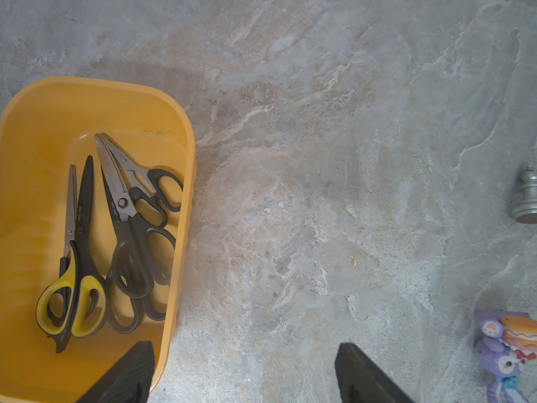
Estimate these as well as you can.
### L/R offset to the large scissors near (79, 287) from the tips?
Roughly 169 millimetres to the left.

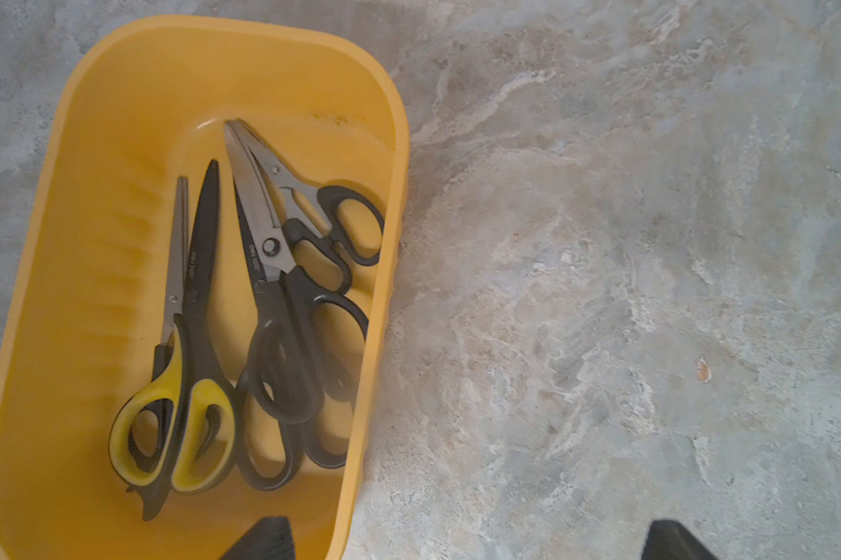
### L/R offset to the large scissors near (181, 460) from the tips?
Roughly 156 millimetres to the left.

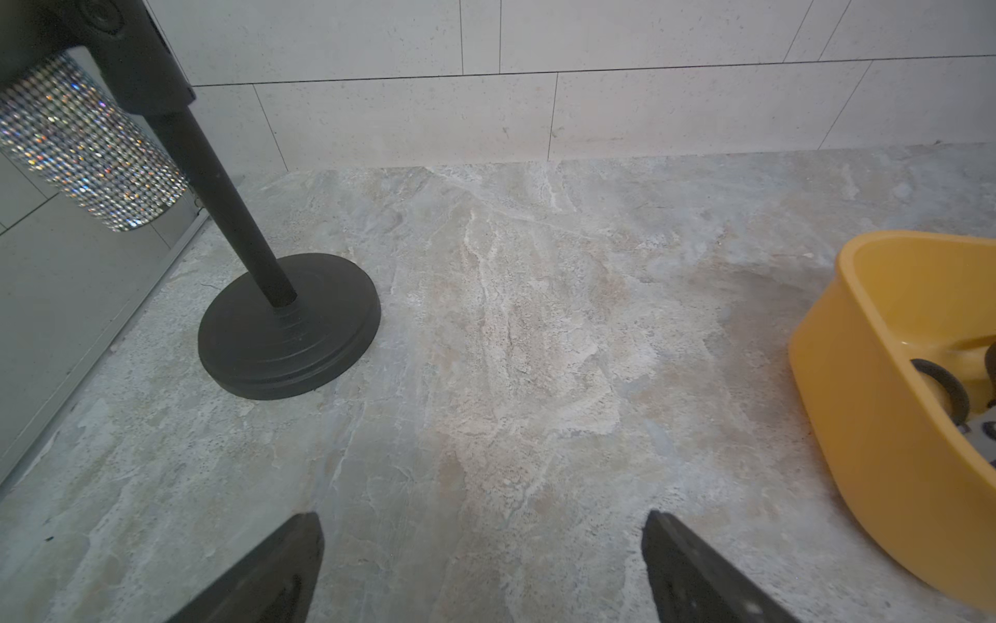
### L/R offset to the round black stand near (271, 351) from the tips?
Roughly 121 millimetres to the left.

